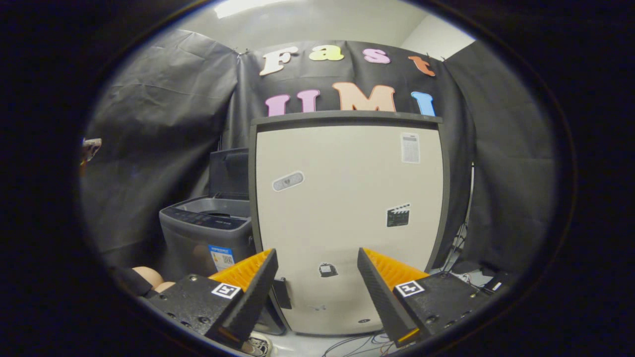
Of the spot at 326,90 and the square code located at 228,260, the shallower in depth is the square code located at 228,260.
The z-distance from the camera to the spot at 393,121 is 24.6cm.
The z-distance from the camera to the spot at 406,250 is 25.0cm.
When the spot at 259,120 and the spot at 298,67 are compared by camera distance, the farther is the spot at 298,67.
The distance between the lens and the spot at 250,134 is 26.6cm.
Relative to the camera, the spot at 226,251 sits at a depth of 28.8cm.
